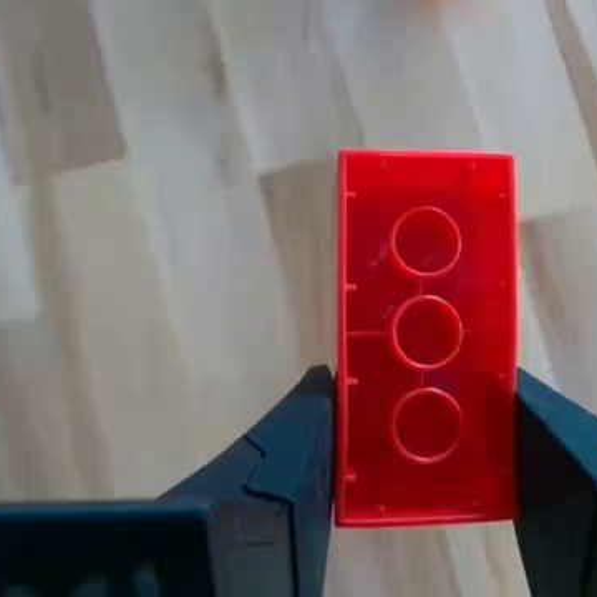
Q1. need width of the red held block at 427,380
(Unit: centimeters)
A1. 3.0 centimeters.

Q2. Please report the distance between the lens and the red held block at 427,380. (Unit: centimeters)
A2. 9.2 centimeters.

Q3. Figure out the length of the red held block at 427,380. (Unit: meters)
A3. 0.063 meters.

